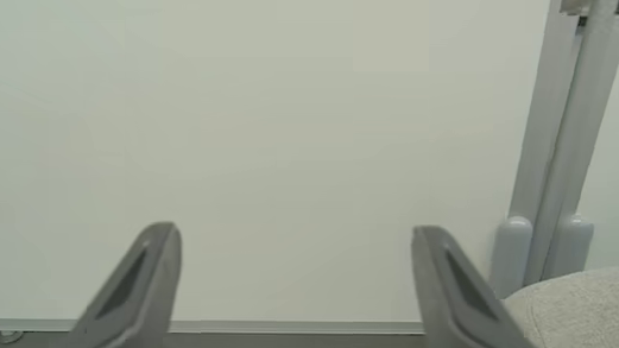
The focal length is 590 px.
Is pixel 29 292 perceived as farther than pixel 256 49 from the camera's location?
Yes

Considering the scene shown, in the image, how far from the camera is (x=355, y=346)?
742 millimetres

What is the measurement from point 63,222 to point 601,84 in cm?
57.0

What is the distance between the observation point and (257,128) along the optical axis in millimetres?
582

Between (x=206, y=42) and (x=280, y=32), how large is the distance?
2.78 inches

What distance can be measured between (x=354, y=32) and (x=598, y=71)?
0.238 m

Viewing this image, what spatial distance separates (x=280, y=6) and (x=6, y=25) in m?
0.256

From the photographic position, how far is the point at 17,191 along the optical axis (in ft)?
1.967

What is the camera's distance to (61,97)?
558 millimetres

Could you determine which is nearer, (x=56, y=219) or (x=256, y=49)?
(x=256, y=49)

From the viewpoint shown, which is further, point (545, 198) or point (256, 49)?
point (545, 198)

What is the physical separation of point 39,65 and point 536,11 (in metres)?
0.468

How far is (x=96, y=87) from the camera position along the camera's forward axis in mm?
556

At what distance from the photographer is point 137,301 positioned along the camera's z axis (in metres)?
0.091

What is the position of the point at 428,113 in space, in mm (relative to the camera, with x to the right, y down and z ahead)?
(117, -59, 582)

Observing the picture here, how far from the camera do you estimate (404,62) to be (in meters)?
0.560

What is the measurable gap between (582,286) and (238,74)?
1.134ft

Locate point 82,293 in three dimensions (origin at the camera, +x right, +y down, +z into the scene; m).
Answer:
(-0.267, 0.142, 0.665)

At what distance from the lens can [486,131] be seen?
0.592 metres

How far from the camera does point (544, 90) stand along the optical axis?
1.897 feet

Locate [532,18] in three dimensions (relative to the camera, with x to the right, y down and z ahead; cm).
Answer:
(20.5, -14.3, 54.8)
